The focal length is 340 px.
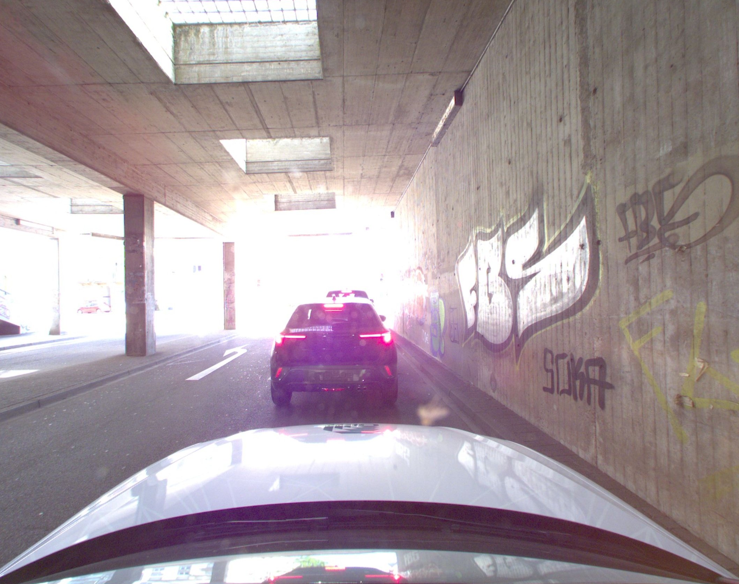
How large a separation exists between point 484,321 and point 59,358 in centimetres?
1085

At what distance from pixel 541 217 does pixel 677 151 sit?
141 cm

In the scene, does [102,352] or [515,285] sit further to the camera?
[102,352]

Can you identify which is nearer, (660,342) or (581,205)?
(660,342)

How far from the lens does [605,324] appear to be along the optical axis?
2818mm

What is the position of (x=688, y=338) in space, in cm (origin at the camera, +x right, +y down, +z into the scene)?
(190, 28, 216)

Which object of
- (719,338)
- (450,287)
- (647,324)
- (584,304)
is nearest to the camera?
(719,338)

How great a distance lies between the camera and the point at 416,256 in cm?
968

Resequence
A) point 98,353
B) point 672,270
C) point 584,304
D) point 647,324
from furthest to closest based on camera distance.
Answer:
point 98,353 > point 584,304 > point 647,324 > point 672,270

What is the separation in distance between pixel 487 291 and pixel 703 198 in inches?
115

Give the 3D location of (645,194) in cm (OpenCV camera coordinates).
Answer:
(185, -65, 243)

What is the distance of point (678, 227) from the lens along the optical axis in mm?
2211

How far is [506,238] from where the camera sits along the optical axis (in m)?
4.38

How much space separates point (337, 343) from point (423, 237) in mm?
5191

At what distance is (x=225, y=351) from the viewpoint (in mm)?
9451

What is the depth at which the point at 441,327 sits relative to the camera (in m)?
7.34

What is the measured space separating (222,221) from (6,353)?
8.29 m

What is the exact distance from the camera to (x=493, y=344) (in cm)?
480

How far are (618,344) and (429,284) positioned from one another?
565cm

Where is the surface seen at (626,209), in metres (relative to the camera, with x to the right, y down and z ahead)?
(1.84, -0.58, 2.57)

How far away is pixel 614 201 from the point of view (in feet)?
8.86

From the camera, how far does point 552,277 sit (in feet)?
11.4

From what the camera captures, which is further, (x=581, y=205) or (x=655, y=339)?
(x=581, y=205)
